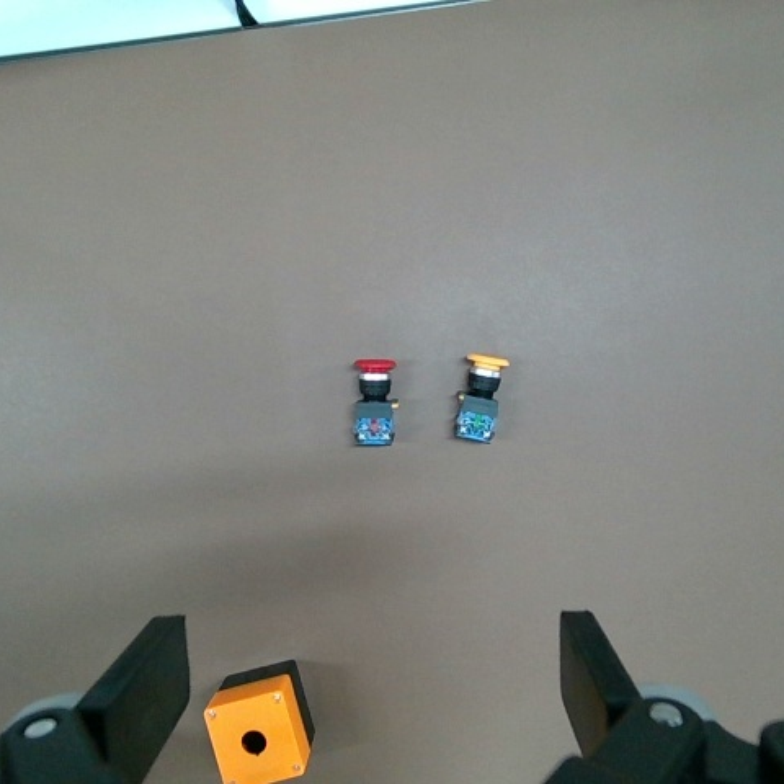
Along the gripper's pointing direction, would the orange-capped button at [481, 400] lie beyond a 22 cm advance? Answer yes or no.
yes

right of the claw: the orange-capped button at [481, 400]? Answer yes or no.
yes

